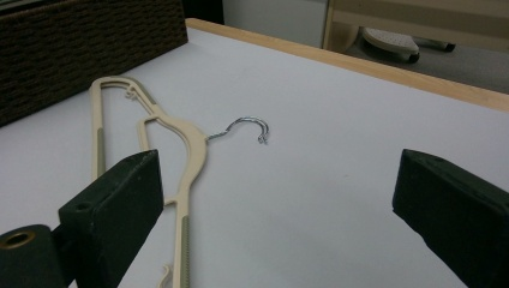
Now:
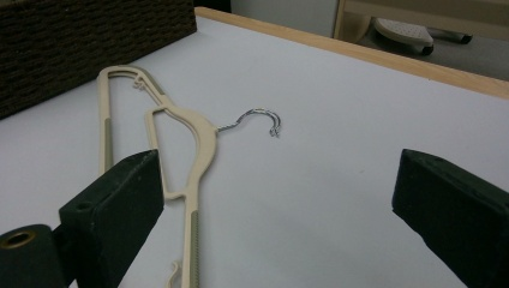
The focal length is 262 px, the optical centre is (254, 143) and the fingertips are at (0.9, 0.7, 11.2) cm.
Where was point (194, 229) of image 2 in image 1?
[185, 234]
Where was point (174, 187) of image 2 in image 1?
[166, 194]
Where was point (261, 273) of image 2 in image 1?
[251, 274]
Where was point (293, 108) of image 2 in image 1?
[281, 116]
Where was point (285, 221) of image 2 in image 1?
[275, 224]
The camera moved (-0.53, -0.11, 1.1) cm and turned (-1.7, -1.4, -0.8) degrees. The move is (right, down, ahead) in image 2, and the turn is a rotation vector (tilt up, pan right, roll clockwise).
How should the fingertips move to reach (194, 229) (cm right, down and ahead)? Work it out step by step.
Match in image 1: (185, 234)
Lens distortion: small
Without the rotation = (185, 234) rotated by (1.7, 1.4, 0.8) degrees = (191, 224)
Parallax in y = 224 - 229 = -5 px, too small to triangulate
Estimated depth ≈ 22.3 cm
Right of the camera = (x - centre x) × depth / focal length = (194 - 254) × 22.3 / 262 = -5.1 cm
Down from the camera = (y - centre y) × depth / focal length = (229 - 143) × 22.3 / 262 = 7.3 cm
From the fingertips = (right, down, depth) - fingertips = (-5.1, 7.3, 22.3) - (0.9, 0.7, 11.2) = (-6.0, 6.6, 11.1) cm
Between the fingers? no
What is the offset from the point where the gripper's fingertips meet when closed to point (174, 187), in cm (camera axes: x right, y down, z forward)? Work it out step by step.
Match in image 1: (166, 194)
Lens distortion: small
Without the rotation = (166, 194) rotated by (1.7, 1.4, 0.8) degrees = (173, 184)
Parallax in y = 184 - 187 = -3 px, too small to triangulate
Estimated depth ≈ 26.3 cm
Right of the camera = (x - centre x) × depth / focal length = (174 - 254) × 26.3 / 262 = -8.0 cm
Down from the camera = (y - centre y) × depth / focal length = (187 - 143) × 26.3 / 262 = 4.4 cm
From the fingertips = (right, down, depth) - fingertips = (-8.0, 4.4, 26.3) - (0.9, 0.7, 11.2) = (-8.9, 3.7, 15.1) cm
Between the fingers? no
